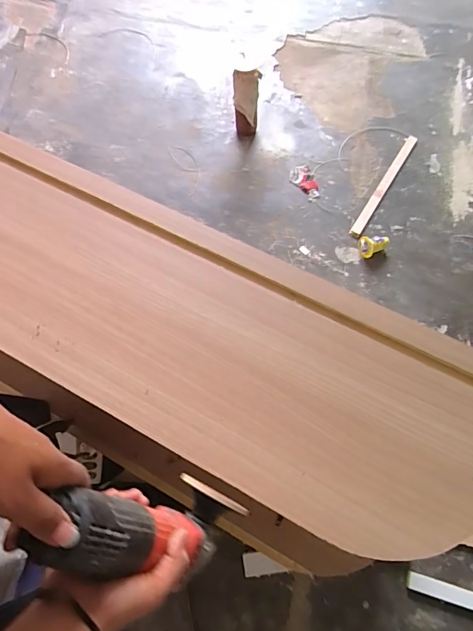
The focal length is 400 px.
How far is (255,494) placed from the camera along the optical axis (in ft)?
1.661

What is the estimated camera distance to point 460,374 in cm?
56.1

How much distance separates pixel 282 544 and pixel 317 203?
118.1cm

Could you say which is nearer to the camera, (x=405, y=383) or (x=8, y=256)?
(x=405, y=383)

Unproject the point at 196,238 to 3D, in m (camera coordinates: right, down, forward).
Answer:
(-0.064, -0.125, 0.647)

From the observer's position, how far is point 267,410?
539 mm

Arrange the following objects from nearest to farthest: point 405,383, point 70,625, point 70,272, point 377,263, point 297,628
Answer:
point 70,625, point 405,383, point 70,272, point 297,628, point 377,263

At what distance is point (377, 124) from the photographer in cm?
170.8

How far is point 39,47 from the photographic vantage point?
1831 mm

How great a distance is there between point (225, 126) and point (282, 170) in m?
0.322

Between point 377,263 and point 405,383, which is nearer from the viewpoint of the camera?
point 405,383

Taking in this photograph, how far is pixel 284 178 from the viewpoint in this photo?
1555 millimetres

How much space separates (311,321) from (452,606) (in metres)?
0.995

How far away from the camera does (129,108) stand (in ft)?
5.439

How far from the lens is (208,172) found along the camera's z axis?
5.154ft

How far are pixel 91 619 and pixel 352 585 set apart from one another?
0.991 metres

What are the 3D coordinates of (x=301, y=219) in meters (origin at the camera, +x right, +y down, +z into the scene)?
(0.243, -0.361, 1.499)

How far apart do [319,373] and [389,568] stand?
84.8cm

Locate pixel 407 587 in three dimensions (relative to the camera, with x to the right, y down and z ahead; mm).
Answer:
(452, 720, 1060)

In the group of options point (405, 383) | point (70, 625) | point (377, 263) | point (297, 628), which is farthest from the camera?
point (377, 263)

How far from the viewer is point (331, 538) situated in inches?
19.29

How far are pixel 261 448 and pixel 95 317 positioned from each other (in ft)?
0.999
